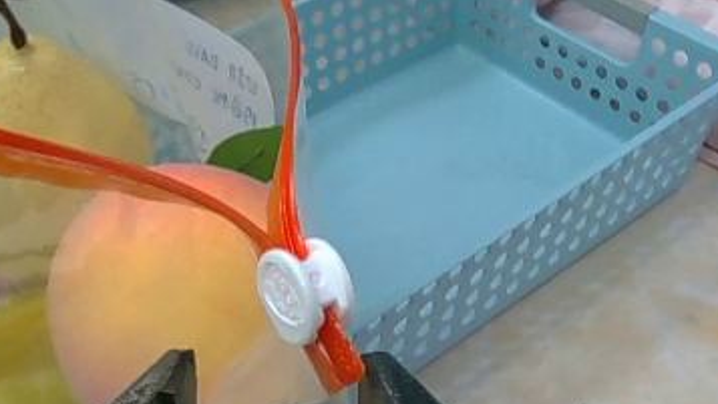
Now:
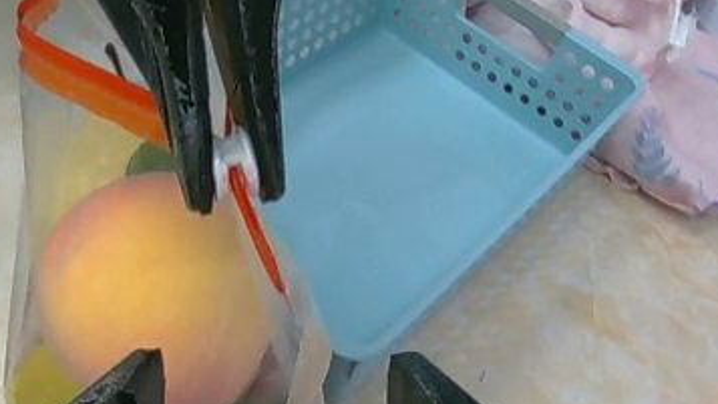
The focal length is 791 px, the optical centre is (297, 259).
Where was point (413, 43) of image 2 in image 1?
[490, 56]
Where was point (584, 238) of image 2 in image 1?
[710, 243]
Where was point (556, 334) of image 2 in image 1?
[679, 357]
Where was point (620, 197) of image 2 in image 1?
out of view
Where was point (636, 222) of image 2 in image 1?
out of view
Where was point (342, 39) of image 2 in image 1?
[407, 58]
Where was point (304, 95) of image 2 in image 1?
[365, 118]
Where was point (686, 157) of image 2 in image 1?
out of view
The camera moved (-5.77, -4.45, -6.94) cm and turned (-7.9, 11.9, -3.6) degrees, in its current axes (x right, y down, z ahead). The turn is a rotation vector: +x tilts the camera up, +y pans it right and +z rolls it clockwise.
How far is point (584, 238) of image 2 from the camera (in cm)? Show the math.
Same point in image 1: (710, 243)
Lens distortion: small
Without the rotation = (710, 243) rotated by (7.9, -11.9, 3.6) degrees = (525, 158)
Shift in y = 158 - 238 = -80 px
Pixels from centre = 158 - 259 = -101 px
Depth = (focal length * move down - pixels from centre * move ahead) / shift = (791 * (-4.45) - (-101) * (-6.94)) / (-80) = (-3519.95 - 700.94) / (-80) = -4220.89 / (-80) = 52.8 cm
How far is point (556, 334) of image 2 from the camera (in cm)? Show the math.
Same point in image 1: (679, 357)
Lens distortion: small
Without the rotation = (679, 357) rotated by (7.9, -11.9, 3.6) degrees = (487, 261)
Shift in y = 261 - 334 = -73 px
Pixels from centre = 261 - 259 = 2 px
Depth = (focal length * move down - pixels from centre * move ahead) / shift = (791 * (-4.45) - 2 * (-6.94)) / (-73) = (-3519.95 - (-13.88)) / (-73) = -3506.07 / (-73) = 48.0 cm
